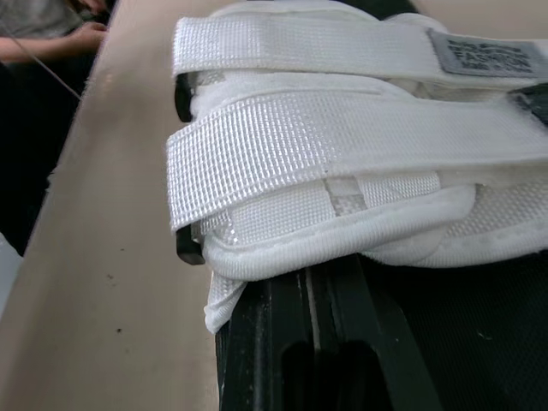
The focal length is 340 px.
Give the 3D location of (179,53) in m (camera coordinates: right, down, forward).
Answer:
(-0.027, -0.043, 0.093)

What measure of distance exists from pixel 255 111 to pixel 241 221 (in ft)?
0.087

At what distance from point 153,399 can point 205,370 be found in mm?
20

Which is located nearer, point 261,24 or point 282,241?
point 282,241

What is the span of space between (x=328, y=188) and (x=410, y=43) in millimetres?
69

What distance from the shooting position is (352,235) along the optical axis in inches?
2.38

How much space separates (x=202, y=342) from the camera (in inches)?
4.49

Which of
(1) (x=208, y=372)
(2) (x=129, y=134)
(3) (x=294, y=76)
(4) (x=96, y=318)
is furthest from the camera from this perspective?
(2) (x=129, y=134)

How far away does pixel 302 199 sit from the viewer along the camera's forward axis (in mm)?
62

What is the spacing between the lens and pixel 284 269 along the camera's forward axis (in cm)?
6.1

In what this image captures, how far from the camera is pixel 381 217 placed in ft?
0.205

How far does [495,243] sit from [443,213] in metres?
0.016

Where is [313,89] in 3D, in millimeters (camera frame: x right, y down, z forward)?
(10, -29, 82)

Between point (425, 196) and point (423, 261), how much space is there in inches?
0.61

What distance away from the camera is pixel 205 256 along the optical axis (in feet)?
0.222

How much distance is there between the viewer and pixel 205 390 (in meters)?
0.104

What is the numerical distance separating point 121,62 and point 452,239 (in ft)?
1.022

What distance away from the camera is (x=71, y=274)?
15.5cm

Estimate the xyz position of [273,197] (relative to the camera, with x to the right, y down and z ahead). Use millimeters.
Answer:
(0, -2, 63)

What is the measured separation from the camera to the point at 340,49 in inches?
3.77

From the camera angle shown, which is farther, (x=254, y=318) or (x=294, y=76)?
(x=294, y=76)

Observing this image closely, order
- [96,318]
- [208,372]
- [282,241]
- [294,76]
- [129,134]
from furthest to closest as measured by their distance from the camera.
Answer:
[129,134] → [96,318] → [208,372] → [294,76] → [282,241]
